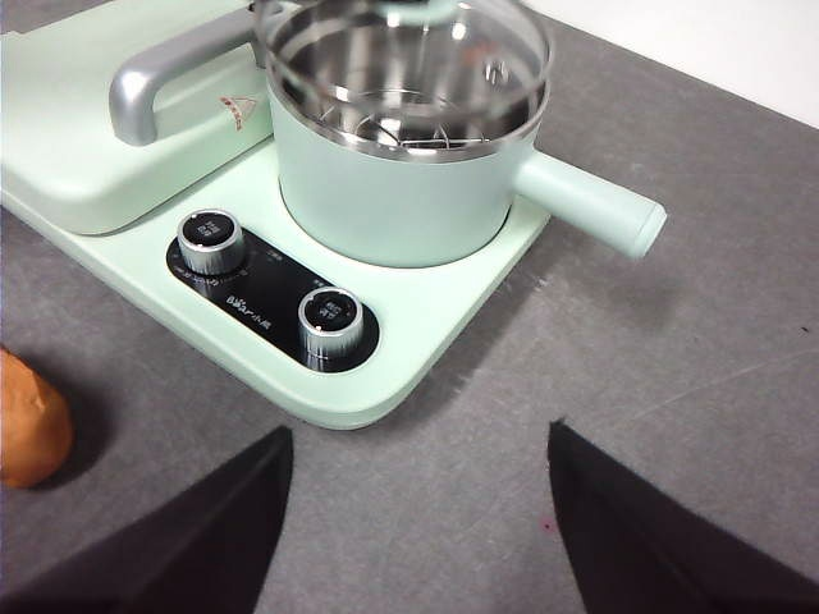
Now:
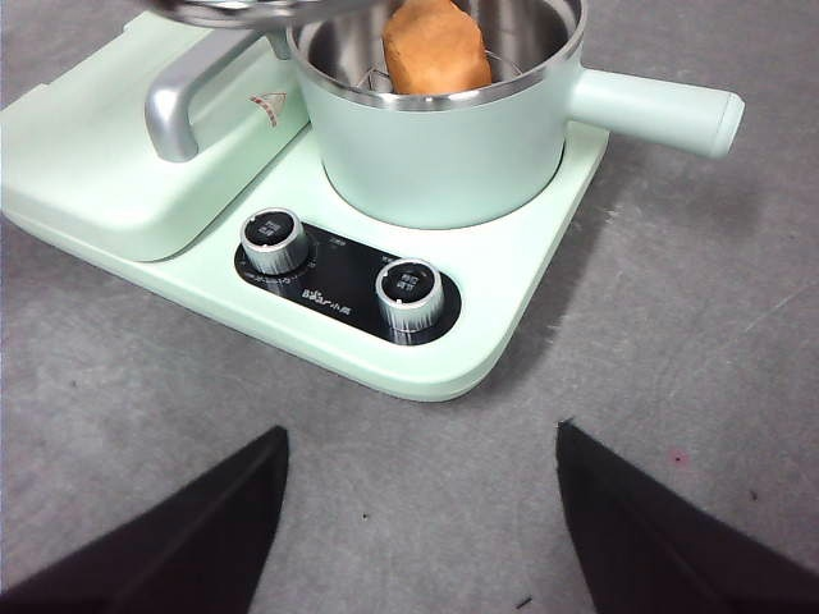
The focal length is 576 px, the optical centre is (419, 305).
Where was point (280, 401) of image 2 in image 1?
[183, 398]
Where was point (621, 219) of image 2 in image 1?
[549, 289]
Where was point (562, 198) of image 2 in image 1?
[498, 259]
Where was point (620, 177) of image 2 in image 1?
[557, 249]
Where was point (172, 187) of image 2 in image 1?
[120, 167]
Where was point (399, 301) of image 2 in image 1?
[318, 327]
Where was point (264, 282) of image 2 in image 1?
[192, 279]
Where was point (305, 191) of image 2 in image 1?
[255, 198]
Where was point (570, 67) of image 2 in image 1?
[522, 146]
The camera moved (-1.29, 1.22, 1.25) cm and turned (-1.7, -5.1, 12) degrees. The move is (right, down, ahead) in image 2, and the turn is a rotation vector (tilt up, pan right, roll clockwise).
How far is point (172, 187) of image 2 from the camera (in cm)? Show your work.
Same point in image 1: (120, 167)
Lens distortion: small
Corrected for the turn = (120, 167) rotated by (1.7, 5.1, -12) degrees = (158, 213)
Disparity in y = 213 − 187 = 26 px
Pixels from centre = 213 − 305 = -92 px
Depth = (focal length × move down − pixels from centre × move ahead) / disparity = (576 × 1.22 − (-92) × 1.25) / 26 = (702.72 − (-115)) / 26 = 817.72 / 26 = 31.5 cm
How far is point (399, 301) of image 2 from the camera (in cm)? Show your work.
Same point in image 1: (318, 327)
Lens distortion: small
Corrected for the turn = (318, 327) rotated by (1.7, 5.1, -12) degrees = (375, 325)
Disparity in x = 375 − 399 = -24 px
Pixels from centre = 375 − 419 = -44 px
Depth = (focal length × move right − pixels from centre × move ahead) / disparity = (576 × (-1.29) − (-44) × 1.25) / (-24) = (-743.04 − (-55)) / (-24) = -688.04 / (-24) = 28.7 cm
